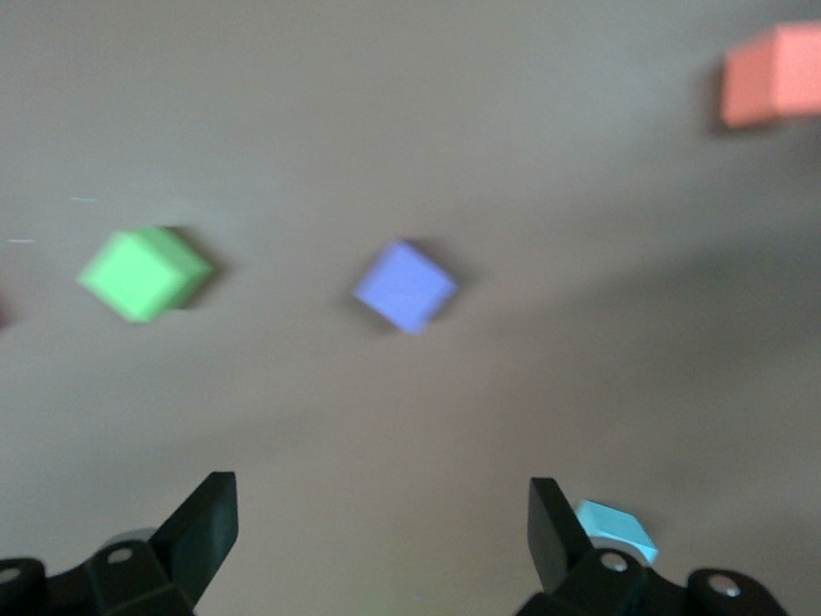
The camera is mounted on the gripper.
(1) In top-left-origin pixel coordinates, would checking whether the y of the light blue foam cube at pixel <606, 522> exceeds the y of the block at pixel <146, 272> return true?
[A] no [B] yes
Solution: B
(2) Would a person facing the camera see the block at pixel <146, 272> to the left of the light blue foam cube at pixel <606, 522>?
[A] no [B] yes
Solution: A
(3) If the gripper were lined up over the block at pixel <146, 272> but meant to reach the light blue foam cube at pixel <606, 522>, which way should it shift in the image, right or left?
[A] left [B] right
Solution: B
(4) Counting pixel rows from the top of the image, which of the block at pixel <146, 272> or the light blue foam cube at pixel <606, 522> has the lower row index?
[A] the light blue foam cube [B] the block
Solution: B
